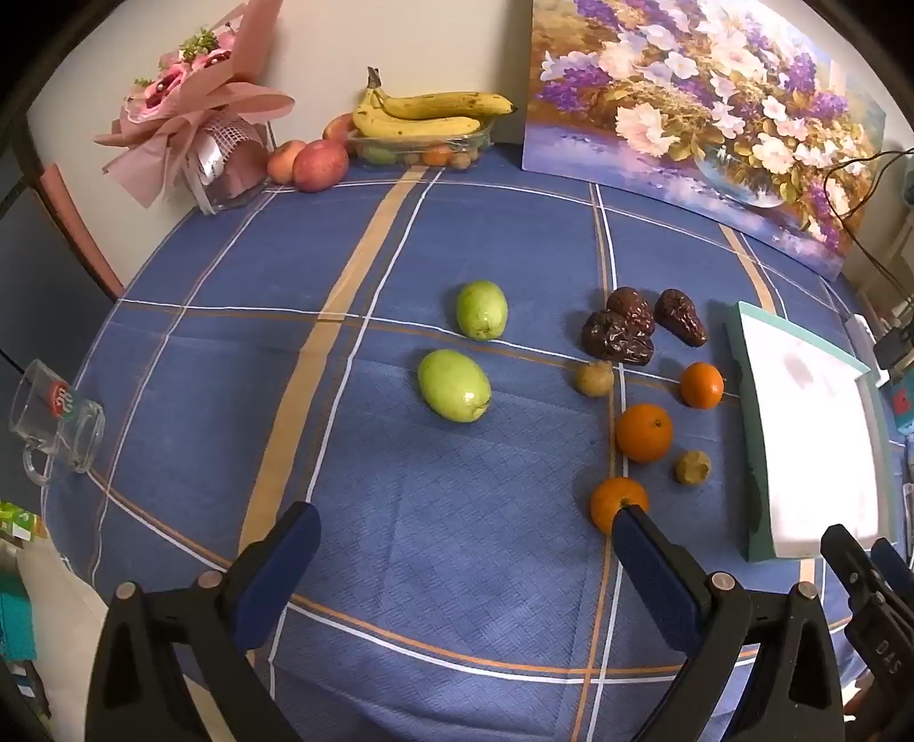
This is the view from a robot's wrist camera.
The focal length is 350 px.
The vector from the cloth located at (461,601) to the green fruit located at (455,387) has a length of 12.7 cm.
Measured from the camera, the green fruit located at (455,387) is 20.8 cm away.
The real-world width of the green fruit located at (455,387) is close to 5.1 cm.
